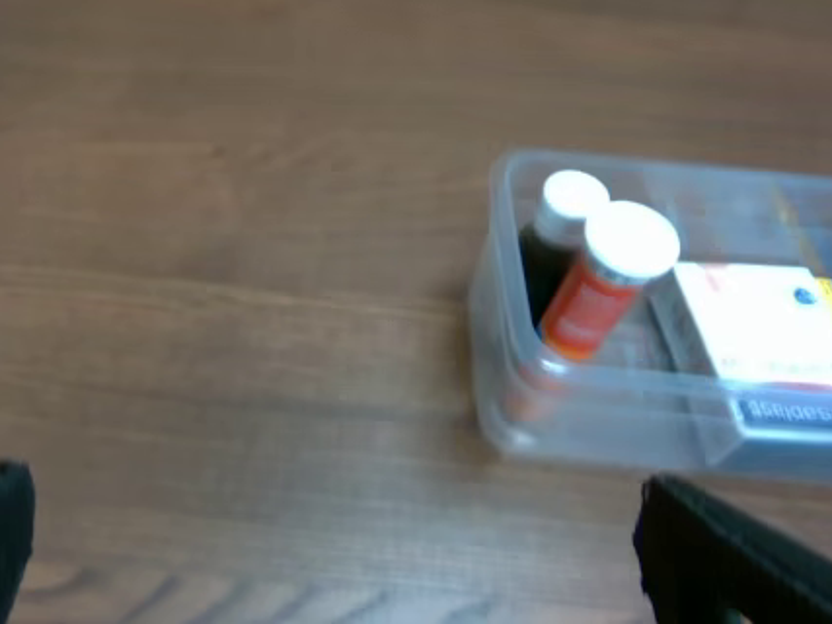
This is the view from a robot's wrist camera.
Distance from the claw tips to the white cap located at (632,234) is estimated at 18 cm.
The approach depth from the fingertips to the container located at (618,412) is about 15 cm.
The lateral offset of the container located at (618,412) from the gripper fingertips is 12 cm to the right.
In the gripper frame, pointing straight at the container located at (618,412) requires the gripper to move down.
